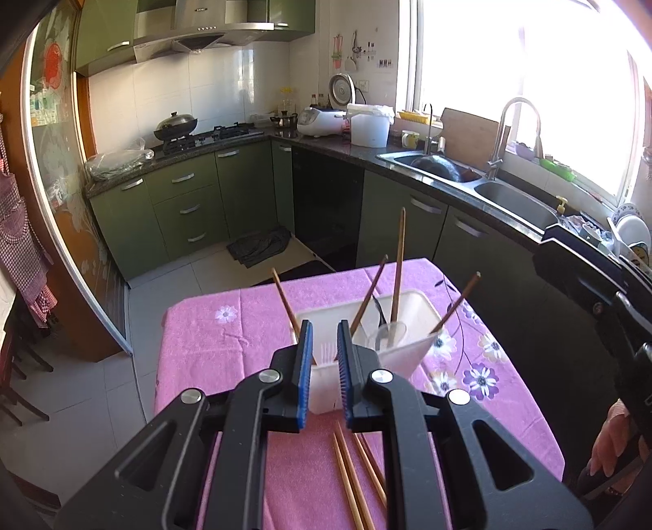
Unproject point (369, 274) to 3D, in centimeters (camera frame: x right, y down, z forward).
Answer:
(9.5, 1.5, 51.7)

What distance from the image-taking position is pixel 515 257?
569 mm

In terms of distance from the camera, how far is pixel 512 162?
2.809ft

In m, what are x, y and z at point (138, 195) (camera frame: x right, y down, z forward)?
(-1.110, -0.431, 1.156)

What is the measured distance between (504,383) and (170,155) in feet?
5.897

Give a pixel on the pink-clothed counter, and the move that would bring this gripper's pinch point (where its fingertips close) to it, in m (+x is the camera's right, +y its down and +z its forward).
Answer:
[203,334], offset (-0.208, 0.081, 0.257)

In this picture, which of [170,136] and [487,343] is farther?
[170,136]

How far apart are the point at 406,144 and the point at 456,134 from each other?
0.279 m

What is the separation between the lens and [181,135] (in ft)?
4.323

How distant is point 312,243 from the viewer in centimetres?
161.3

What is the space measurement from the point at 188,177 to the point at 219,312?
4.152ft

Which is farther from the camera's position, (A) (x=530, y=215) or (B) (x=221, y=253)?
(B) (x=221, y=253)

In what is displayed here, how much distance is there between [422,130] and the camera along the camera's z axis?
114.2cm

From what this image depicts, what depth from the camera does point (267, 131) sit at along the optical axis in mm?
1570

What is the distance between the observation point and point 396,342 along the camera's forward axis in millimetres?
216

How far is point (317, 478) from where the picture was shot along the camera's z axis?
223 millimetres

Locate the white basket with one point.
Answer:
[412, 301]

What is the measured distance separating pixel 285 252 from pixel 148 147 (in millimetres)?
1384

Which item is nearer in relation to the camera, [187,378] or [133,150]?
[187,378]
